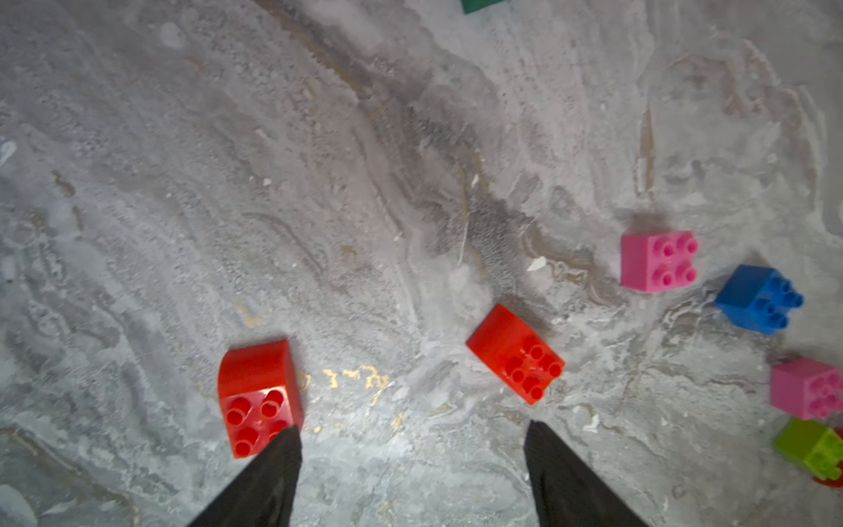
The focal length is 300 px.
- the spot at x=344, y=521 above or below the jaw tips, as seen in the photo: below
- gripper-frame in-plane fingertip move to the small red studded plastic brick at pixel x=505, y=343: right by 5.1 cm / down by 2.1 cm
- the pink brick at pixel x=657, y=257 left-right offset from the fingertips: right by 14.1 cm
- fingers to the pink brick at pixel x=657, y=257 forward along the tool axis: 9.3 cm
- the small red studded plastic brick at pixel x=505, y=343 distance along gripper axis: 6.8 cm
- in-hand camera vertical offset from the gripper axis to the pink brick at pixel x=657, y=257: up by 1.7 cm
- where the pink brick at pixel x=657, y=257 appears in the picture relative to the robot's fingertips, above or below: above
